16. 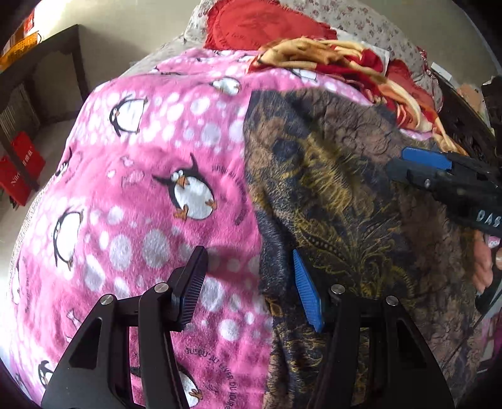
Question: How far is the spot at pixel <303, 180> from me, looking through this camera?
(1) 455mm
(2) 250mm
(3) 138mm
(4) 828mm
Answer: (3) 138mm

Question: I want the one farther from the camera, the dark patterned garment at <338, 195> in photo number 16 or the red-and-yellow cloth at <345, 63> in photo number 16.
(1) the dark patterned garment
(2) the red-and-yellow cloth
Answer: (2) the red-and-yellow cloth

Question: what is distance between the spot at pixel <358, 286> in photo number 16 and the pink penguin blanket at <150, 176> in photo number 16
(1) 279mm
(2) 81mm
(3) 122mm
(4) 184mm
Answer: (4) 184mm

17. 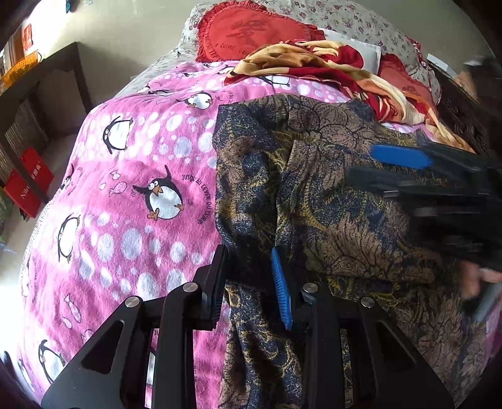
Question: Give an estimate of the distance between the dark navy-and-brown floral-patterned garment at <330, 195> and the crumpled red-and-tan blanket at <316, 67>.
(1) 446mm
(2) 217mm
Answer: (2) 217mm

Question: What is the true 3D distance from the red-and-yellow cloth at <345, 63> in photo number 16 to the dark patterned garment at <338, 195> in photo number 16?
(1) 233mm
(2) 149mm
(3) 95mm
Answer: (1) 233mm

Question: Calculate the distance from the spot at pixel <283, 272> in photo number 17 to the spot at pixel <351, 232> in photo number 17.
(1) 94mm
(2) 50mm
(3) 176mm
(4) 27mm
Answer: (1) 94mm

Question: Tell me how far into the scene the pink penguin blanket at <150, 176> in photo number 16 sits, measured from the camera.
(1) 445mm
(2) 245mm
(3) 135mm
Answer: (3) 135mm

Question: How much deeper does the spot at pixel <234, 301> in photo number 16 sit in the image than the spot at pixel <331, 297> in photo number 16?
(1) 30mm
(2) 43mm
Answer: (2) 43mm

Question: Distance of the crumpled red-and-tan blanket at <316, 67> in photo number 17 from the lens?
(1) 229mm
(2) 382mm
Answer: (1) 229mm

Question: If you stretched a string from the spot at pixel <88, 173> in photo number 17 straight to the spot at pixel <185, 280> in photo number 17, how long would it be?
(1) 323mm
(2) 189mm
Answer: (2) 189mm

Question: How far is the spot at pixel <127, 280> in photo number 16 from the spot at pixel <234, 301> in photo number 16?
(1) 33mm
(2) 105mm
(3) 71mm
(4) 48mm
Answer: (3) 71mm

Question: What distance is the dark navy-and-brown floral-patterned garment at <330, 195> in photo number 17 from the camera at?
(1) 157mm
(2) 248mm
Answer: (1) 157mm

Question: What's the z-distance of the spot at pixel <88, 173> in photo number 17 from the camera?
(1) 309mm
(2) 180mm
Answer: (2) 180mm

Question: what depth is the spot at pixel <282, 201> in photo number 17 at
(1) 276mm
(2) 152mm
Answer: (2) 152mm

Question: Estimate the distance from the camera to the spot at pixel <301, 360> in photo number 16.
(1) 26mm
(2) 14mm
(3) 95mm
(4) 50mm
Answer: (3) 95mm

